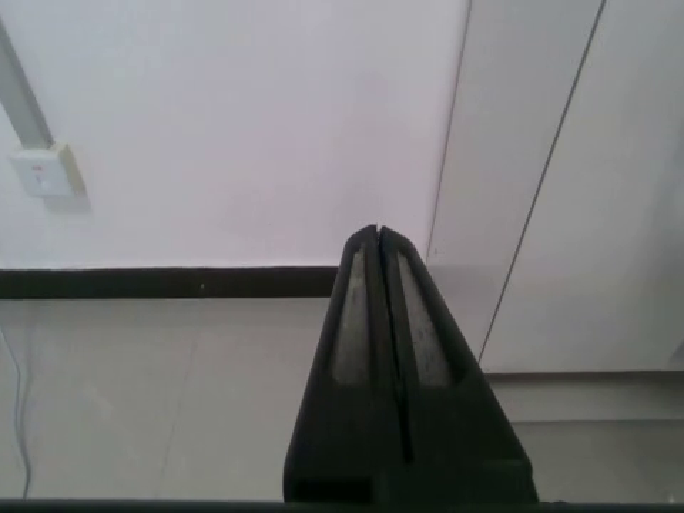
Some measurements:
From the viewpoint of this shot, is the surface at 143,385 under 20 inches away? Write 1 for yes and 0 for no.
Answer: 0
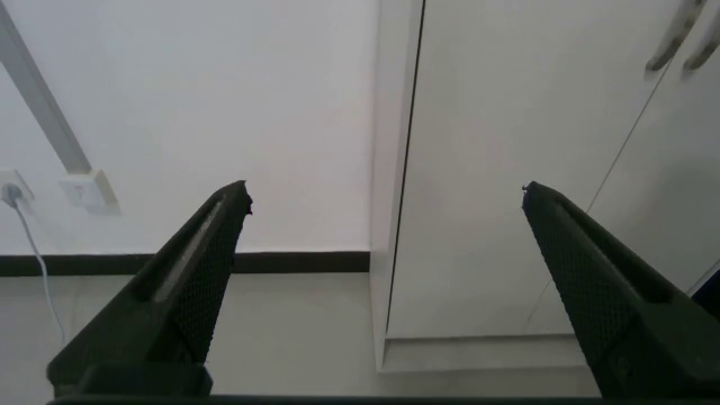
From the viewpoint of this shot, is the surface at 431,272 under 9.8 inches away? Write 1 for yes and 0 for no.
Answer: 0
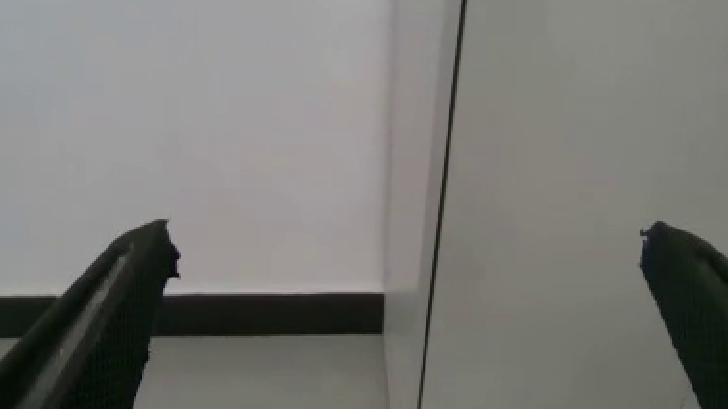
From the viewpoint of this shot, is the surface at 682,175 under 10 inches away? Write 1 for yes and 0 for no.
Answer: 0
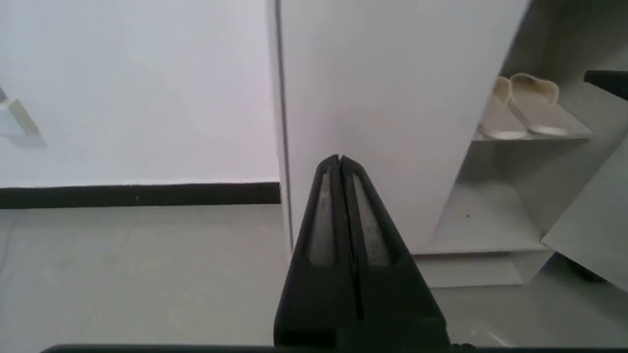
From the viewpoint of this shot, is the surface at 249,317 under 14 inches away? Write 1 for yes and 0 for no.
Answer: 0
